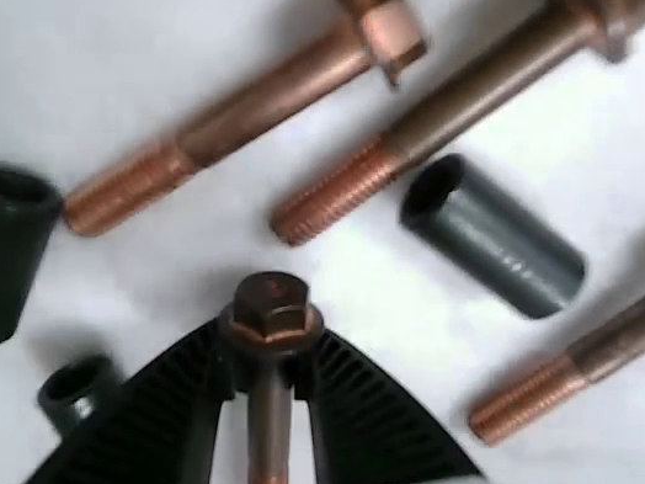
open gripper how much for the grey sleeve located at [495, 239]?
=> 1.6 cm
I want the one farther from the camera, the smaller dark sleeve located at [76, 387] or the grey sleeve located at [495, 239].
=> the smaller dark sleeve
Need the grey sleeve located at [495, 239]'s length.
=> 3.9 cm
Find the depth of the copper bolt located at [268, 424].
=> 11.9 cm
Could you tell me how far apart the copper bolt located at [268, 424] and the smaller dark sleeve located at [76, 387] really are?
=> 4.6 cm
